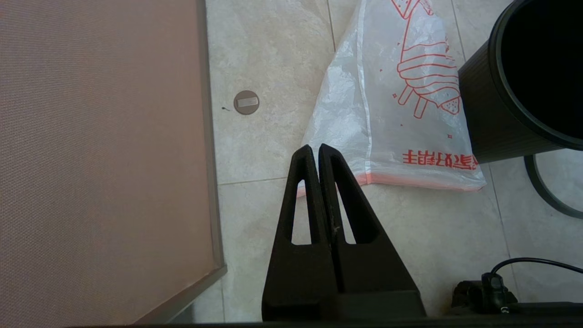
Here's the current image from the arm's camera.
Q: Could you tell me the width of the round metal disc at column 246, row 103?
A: 5.9 cm.
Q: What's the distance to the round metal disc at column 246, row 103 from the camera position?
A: 69.6 cm.
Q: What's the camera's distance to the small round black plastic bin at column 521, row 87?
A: 61.9 cm.
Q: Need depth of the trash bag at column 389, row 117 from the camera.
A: 57.4 cm.
